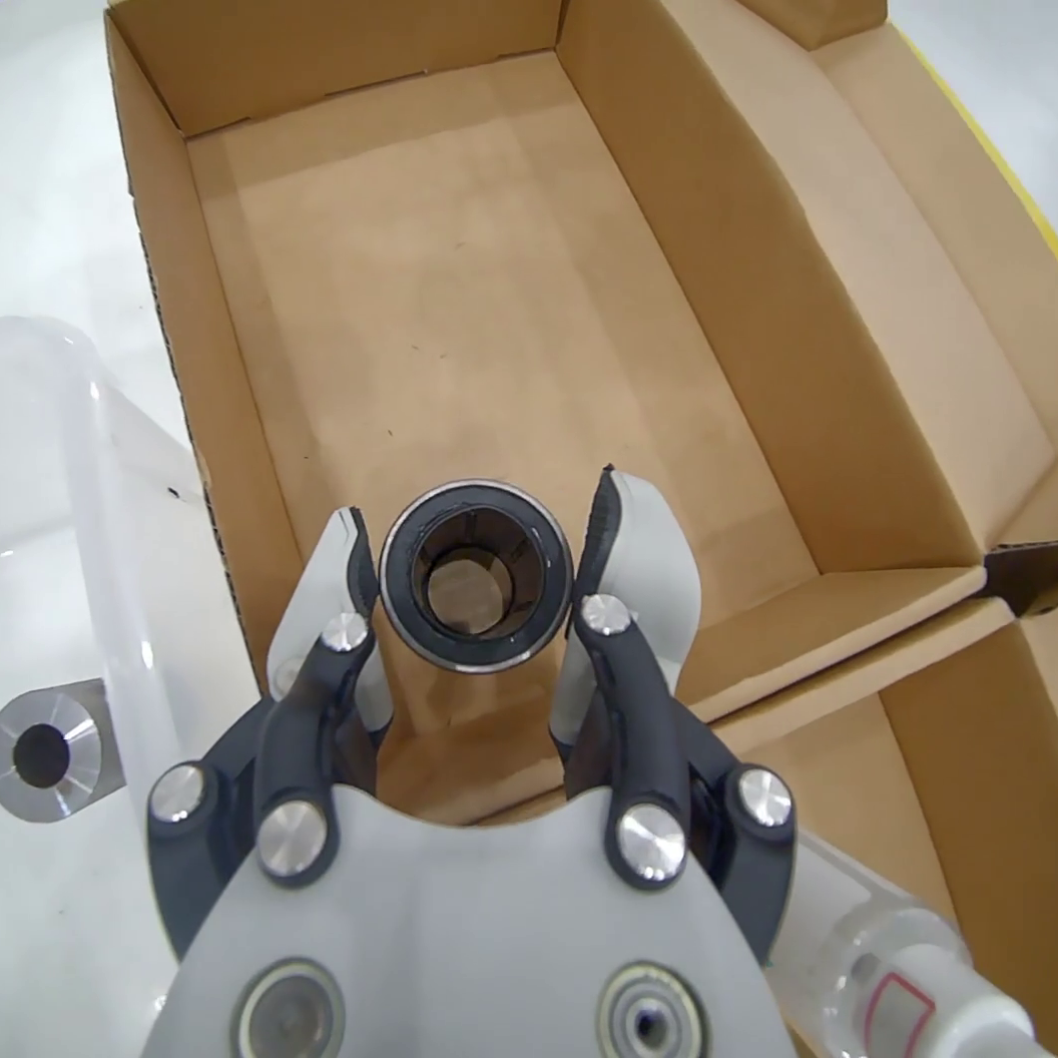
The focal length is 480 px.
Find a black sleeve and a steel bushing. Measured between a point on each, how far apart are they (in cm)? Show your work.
Black sleeve: at (472, 650), depth: about 11.6 cm
Steel bushing: at (46, 750), depth: about 13.3 cm
Difference across the image: about 13.1 cm
Depth difference = 13.3 - 11.6 = 1.7 cm
Distance = sqrt(difference across the image^2 + depth difference^2) = sqrt(13.1^2 + 1.7^2) = 13.2 cm
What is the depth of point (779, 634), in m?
0.152
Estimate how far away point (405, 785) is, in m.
0.139
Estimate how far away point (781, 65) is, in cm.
22.2
